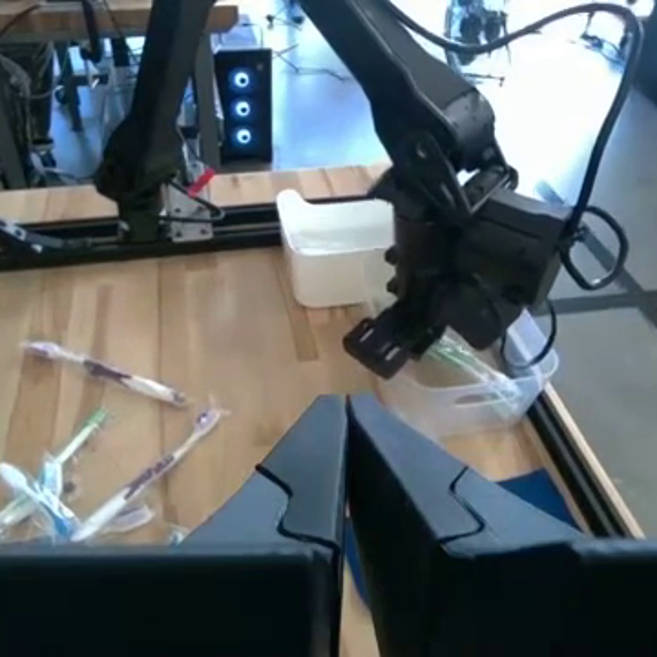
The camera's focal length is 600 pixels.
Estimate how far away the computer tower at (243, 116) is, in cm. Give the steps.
True size ≈ 44.7 cm
Opposite edges: (242, 48), (244, 161)
Size in pixels = √((244 - 242)² + (161 - 48)²) = 113 px
Depth = focal length · true size / size in pixels = 600 · 44.7 / 113 = 237.3 cm
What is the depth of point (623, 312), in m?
1.924
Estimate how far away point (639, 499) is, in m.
1.437
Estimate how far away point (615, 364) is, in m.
1.759
